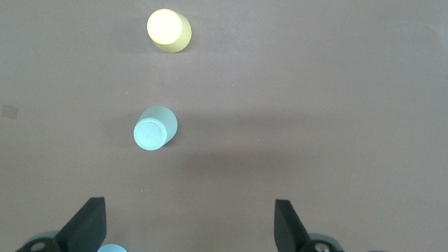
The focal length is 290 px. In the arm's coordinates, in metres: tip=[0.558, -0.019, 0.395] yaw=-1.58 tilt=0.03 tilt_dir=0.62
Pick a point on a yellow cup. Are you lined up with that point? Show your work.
Yellow cup: at (169, 31)
Going straight down, the gripper lands at: (208, 113)
Offset right in the picture ≈ -0.058 m
Offset up in the picture ≈ 0.144 m
Picture right, in the arm's axes = (cos(yaw), sin(yaw)) = (cos(-1.58), sin(-1.58)) = (-0.009, -1.000)
Picture up, in the arm's axes = (-sin(yaw), cos(yaw)) = (1.000, -0.009)
Move = offset right × picture right + offset up × picture up = -0.058 × (-0.009, -1.000) + 0.144 × (1.000, -0.009) = (0.145, 0.057) m
Target = tip + move = (0.558, -0.019) + (0.145, 0.057) = (0.703, 0.038) m
Length of the move = √(0.145² + 0.057²) = 0.156 m
Lined up (within 0.02 m)? 0.156 ≥ 0.02, so no
